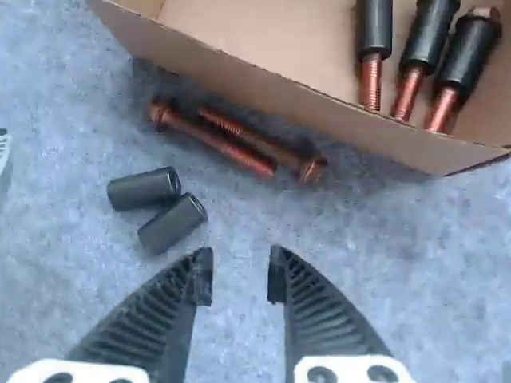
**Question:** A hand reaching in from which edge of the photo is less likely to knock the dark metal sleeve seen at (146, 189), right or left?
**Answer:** right

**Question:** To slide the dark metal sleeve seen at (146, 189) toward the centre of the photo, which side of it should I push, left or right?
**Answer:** left

